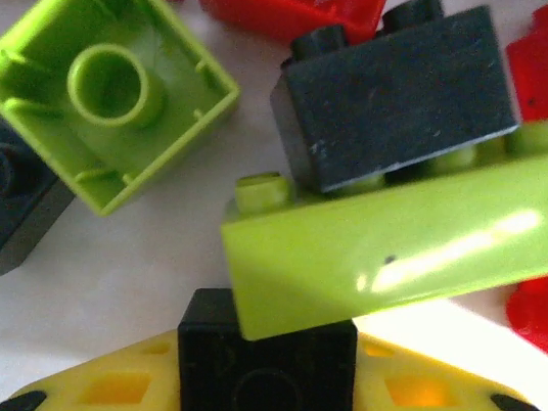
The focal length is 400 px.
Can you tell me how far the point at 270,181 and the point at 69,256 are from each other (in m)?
0.05

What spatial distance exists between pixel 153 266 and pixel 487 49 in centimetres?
7.7

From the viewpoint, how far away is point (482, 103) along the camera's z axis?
0.200 feet

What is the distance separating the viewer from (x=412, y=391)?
0.239 feet

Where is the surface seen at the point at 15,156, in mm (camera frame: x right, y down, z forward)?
(-45, -9, 69)

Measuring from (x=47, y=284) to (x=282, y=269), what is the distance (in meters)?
0.06

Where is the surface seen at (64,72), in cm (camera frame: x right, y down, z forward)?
(-4.1, -2.6, 7.7)

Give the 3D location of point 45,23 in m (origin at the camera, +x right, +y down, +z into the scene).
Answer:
(-0.037, -0.030, 0.064)

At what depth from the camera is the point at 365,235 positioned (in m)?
0.06

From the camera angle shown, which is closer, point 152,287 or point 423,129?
point 423,129

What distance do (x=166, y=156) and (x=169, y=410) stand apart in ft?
0.13

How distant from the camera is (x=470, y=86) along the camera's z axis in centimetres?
6.1

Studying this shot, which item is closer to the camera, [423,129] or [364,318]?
[423,129]

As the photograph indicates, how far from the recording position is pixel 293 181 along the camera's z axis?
90 millimetres

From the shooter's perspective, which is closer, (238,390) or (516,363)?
(238,390)

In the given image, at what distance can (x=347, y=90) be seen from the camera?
59 mm

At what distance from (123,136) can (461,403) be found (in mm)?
76

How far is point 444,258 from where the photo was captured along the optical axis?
63 millimetres

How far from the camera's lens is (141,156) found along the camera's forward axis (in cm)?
8.0

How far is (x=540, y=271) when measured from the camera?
0.212 ft
